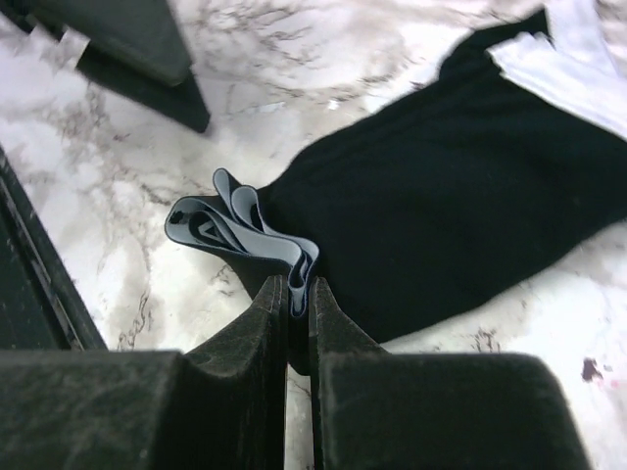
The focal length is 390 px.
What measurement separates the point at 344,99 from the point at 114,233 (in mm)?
156

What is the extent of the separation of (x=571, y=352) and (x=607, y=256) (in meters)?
0.04

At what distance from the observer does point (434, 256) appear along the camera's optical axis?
0.15 meters

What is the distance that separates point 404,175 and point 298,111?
92mm

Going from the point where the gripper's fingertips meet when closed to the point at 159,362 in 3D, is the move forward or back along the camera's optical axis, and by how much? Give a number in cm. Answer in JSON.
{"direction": "back", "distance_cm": 11.3}

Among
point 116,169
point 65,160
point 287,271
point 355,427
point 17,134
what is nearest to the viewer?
point 355,427

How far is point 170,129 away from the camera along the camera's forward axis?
0.827 feet

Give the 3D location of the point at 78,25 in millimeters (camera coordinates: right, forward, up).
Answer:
(-84, 134, 75)

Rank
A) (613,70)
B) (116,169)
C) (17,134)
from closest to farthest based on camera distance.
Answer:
(613,70), (116,169), (17,134)

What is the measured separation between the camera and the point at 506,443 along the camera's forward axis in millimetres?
29

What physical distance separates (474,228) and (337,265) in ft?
0.18

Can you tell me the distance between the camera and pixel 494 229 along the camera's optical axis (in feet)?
0.47

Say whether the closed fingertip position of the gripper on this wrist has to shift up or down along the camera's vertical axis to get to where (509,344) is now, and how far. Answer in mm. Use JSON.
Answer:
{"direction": "down", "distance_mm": 19}

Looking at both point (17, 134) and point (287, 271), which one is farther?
point (17, 134)

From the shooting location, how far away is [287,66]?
0.24m

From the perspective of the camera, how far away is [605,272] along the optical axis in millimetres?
139

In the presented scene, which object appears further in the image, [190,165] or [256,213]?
[190,165]

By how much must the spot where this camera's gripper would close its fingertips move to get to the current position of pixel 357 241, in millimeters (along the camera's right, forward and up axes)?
(22, 2, 18)

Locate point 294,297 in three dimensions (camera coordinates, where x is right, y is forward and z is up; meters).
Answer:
(-0.007, 0.128, -0.020)

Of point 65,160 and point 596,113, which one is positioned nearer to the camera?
point 596,113

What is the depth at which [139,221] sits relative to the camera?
22.5cm

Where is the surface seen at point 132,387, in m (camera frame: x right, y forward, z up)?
(-0.016, 0.033, -0.013)

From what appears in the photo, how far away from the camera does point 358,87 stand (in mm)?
217

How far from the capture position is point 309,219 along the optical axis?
0.16m

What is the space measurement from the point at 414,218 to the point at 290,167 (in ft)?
0.22

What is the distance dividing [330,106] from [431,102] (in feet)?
0.20

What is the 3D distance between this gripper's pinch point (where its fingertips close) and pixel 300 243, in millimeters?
19
